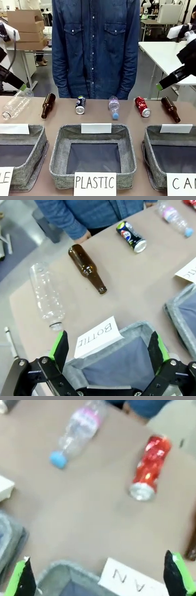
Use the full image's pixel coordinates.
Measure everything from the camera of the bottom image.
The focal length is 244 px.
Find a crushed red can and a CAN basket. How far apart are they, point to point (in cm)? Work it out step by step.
Crushed red can: pixel (146, 468), depth: about 44.7 cm
CAN basket: pixel (59, 568), depth: about 35.7 cm
Gap across the image: about 22.4 cm
Depth gap = 44.7 - 35.7 = 9.0 cm
Total distance = sqrt(gap across the image^2 + depth gap^2) = sqrt(22.4^2 + 9.0^2) = 24.1 cm
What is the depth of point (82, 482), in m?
0.475
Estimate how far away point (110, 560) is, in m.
0.409
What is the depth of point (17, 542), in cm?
39.0
